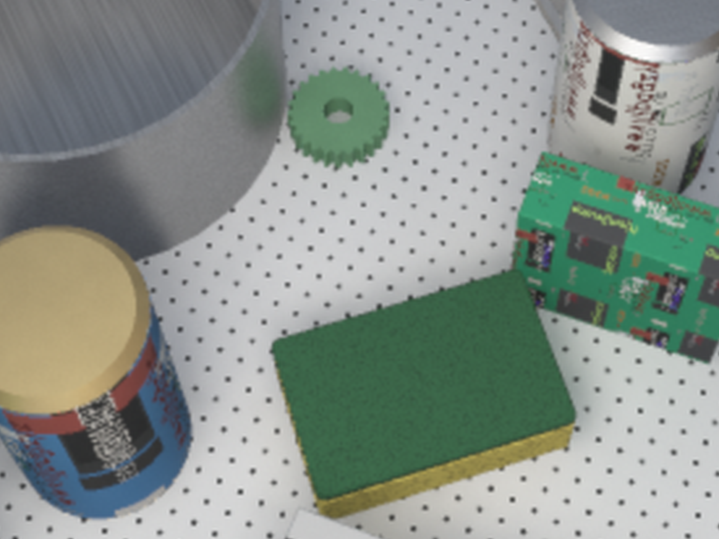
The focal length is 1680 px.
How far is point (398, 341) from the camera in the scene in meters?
0.634

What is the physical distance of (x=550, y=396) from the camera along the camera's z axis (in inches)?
24.51

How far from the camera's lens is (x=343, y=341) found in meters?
0.634

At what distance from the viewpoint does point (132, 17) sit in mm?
733
